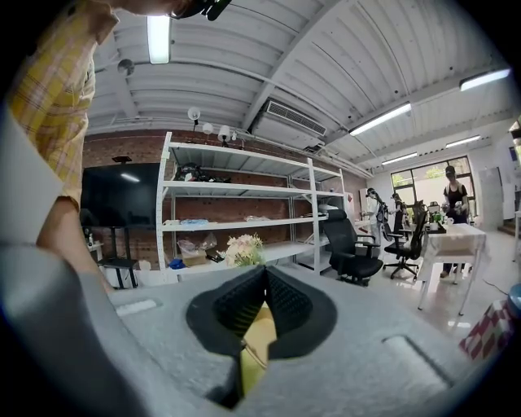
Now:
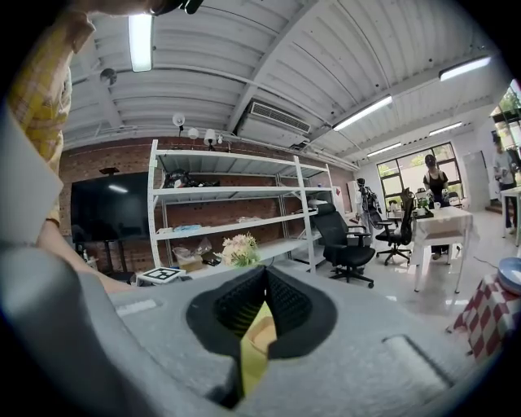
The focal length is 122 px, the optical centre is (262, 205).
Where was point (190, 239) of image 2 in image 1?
[196, 233]
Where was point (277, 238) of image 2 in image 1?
[283, 240]
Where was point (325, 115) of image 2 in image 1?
[342, 118]
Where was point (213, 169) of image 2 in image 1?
[225, 166]
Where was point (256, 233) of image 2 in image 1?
[262, 233]
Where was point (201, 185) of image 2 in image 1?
[212, 180]
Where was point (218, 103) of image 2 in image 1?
[234, 100]
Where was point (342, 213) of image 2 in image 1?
[352, 221]
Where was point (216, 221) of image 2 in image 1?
[223, 217]
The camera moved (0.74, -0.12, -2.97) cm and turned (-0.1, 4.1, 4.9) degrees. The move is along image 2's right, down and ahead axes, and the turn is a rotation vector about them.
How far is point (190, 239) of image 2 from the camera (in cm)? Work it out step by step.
In image 1: (196, 233)
Lens distortion: too large to triangulate
Depth by eye ≈ 171.1 cm
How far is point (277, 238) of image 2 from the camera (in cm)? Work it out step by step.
In image 1: (283, 240)
Lens distortion: small
Corrected for the turn = (283, 240) rotated by (0.1, -4.1, -4.9) degrees = (277, 238)
Shift in x = 277 − 277 = 0 px, too small to triangulate
Depth by eye ≈ 248.5 cm
